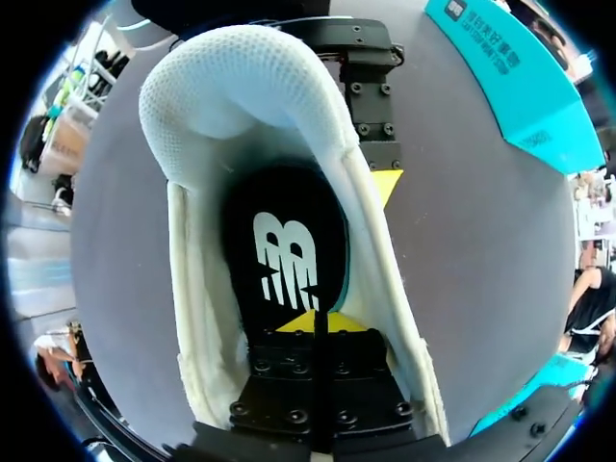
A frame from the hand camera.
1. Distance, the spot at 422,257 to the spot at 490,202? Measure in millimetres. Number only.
102
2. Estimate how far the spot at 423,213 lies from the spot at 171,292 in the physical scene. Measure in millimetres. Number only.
216
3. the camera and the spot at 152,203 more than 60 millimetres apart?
Yes.
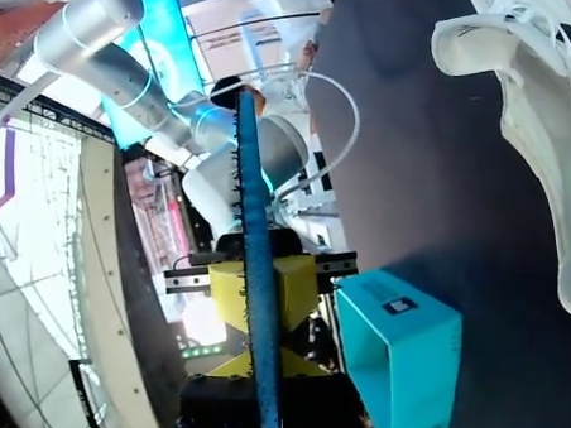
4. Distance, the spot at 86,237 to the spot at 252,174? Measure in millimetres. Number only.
5956
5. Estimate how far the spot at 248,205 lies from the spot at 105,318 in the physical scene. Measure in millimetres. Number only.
5857
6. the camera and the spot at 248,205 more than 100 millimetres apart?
No.
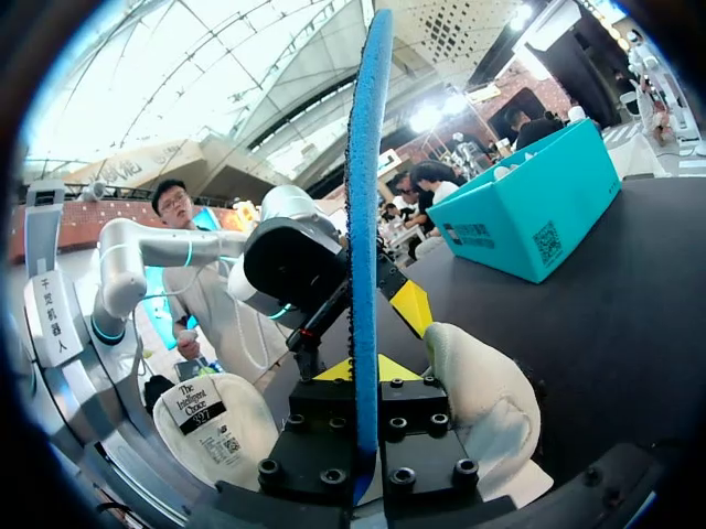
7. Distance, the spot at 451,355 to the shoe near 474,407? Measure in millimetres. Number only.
25
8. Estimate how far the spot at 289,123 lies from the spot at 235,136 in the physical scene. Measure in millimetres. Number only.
1457
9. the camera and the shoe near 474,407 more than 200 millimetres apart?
No.
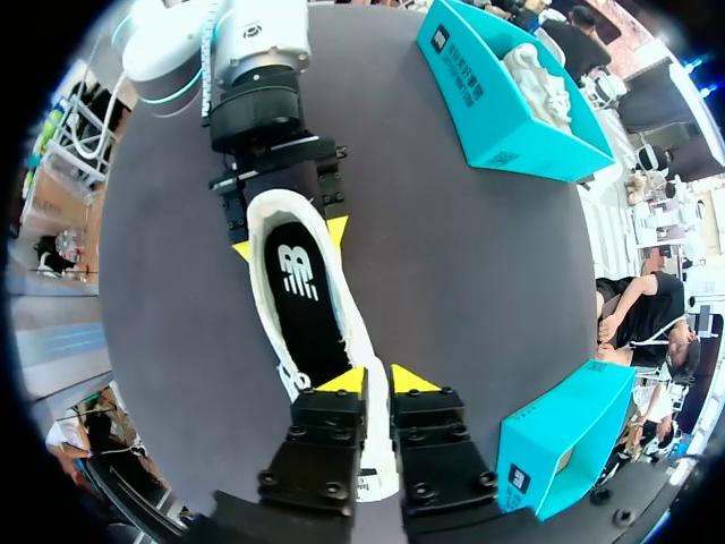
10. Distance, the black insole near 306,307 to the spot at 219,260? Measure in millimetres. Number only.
132
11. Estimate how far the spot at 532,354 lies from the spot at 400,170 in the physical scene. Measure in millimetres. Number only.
353
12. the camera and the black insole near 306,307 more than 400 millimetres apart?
No.
